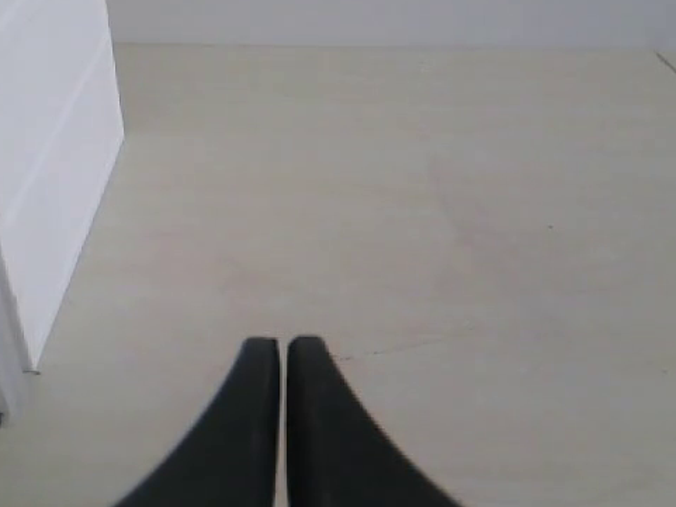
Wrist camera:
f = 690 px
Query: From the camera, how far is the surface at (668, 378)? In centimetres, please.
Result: Approx. 34.2 cm.
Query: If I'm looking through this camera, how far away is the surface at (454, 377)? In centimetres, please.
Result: Approx. 33.3 cm.
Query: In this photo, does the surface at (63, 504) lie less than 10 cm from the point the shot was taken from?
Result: No.
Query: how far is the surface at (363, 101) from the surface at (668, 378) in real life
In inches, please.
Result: Approx. 12.2 in.
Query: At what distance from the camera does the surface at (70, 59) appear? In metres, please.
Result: Approx. 0.360 m.
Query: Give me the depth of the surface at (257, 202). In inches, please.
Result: Approx. 17.1 in.
